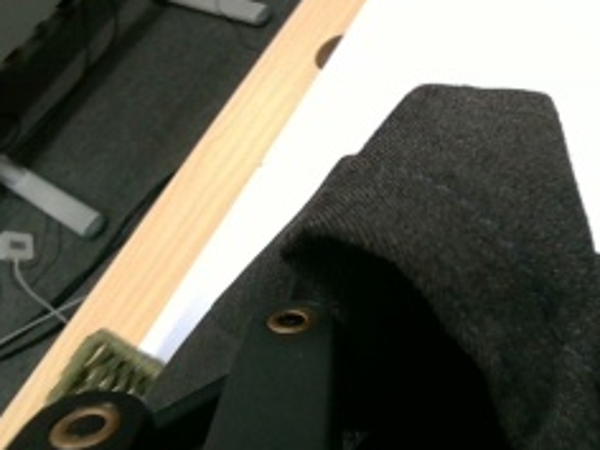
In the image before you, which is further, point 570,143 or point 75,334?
point 75,334

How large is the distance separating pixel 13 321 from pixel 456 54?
1.35 m

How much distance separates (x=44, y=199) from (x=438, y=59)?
4.509 feet

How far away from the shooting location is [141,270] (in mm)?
497

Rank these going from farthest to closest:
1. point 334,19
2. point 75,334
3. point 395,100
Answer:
point 334,19 → point 75,334 → point 395,100

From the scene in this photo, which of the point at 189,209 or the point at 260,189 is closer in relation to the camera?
the point at 260,189

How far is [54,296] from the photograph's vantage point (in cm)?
144.7

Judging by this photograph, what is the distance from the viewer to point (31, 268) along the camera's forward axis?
152.4 cm

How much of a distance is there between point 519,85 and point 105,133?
1459 millimetres

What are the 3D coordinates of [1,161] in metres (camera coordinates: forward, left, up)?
(1.638, 0.789, 0.171)

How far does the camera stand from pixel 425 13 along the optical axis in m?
0.49

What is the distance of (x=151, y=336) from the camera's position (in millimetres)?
437

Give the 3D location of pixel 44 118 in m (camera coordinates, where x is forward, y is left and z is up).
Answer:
(1.827, 0.760, 0.324)

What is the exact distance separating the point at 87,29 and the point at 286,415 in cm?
214.6

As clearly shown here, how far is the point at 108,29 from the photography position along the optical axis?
6.353 ft

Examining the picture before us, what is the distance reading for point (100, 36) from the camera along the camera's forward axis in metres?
1.93

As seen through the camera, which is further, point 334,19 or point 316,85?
point 334,19

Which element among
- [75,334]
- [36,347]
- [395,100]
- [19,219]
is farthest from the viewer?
[19,219]

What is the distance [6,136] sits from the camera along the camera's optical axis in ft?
6.09

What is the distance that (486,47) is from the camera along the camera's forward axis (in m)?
0.44

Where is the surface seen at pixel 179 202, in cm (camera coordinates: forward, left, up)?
(52.2, 10.5, 2.1)

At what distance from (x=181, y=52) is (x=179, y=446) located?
176.7 cm

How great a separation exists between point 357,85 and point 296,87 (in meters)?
0.08
